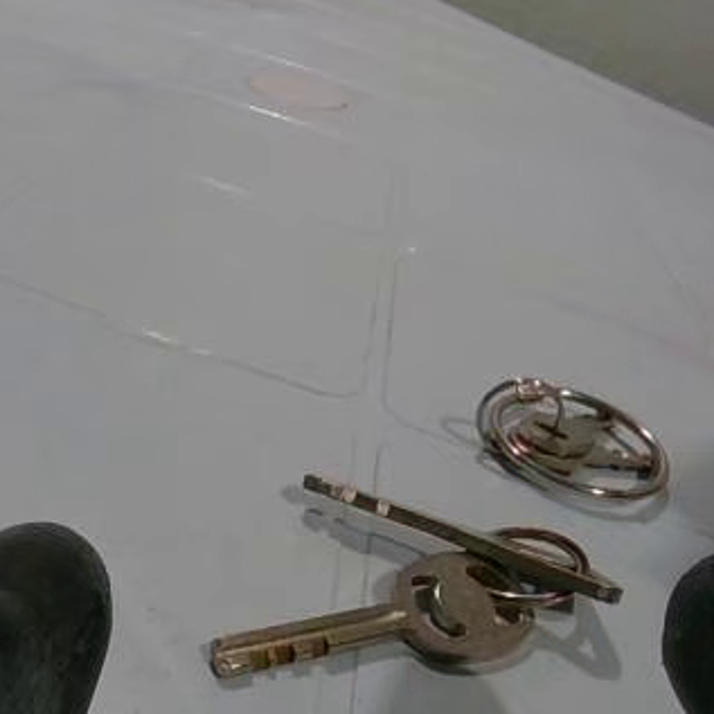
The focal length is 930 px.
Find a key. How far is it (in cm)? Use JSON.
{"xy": [550, 573], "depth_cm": 16.5}
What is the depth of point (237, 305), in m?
0.237
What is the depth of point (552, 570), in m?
0.165
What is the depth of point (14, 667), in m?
0.074
